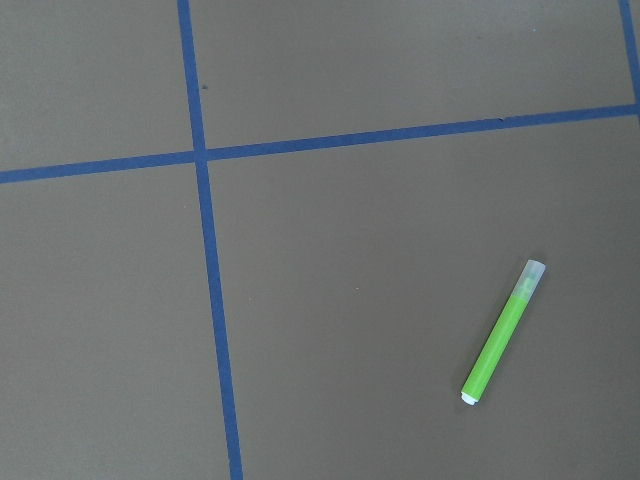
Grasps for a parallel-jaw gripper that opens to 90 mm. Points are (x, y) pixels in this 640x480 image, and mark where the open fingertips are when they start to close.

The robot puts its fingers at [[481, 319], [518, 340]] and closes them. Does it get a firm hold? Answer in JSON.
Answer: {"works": true}

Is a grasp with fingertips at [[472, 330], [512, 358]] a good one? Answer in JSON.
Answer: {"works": true}

